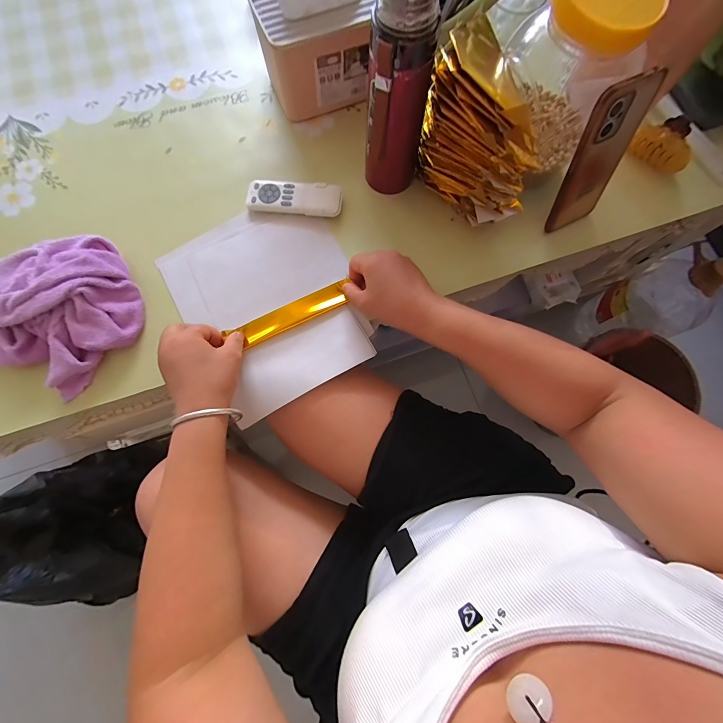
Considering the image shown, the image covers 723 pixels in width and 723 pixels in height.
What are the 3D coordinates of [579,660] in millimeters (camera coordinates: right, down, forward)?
(129, 177, 202)

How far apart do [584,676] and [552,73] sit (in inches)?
25.61

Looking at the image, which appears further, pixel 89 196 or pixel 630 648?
pixel 89 196

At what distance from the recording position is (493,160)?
37.4cm

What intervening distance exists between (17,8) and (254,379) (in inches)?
29.66

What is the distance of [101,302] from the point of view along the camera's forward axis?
403 mm

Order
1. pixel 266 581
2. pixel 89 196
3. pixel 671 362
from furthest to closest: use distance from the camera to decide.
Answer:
pixel 671 362
pixel 89 196
pixel 266 581

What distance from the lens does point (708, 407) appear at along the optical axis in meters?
1.04

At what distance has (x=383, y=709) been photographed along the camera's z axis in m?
0.24

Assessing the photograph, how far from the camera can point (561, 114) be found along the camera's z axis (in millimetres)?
446

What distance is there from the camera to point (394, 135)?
38.8 centimetres

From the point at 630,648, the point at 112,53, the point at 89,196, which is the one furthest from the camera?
the point at 112,53

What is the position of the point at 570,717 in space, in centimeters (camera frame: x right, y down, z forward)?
(11.0, 18.7, 17.8)

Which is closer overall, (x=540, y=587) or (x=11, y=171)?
(x=540, y=587)

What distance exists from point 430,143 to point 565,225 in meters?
0.22

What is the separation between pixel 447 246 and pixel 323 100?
27.3 cm

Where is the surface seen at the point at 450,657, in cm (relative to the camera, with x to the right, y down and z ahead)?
(6.4, 21.3, 24.4)

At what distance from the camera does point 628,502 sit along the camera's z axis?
27.3 cm

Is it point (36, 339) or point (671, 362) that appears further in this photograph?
point (671, 362)

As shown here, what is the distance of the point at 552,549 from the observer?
0.26m

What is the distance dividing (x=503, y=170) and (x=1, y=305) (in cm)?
58.2

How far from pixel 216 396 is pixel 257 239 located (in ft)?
0.75

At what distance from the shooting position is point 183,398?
33.9cm
